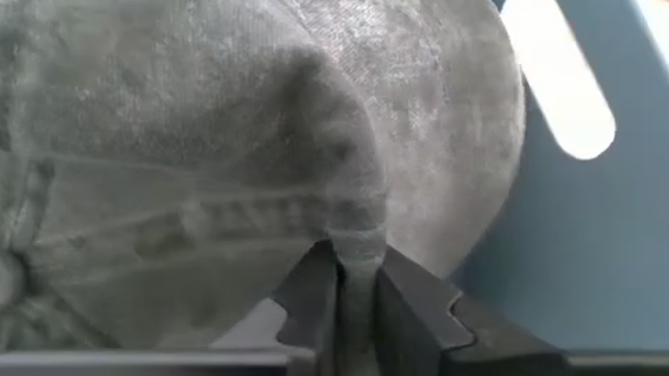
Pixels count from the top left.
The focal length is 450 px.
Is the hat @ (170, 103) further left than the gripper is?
Yes.

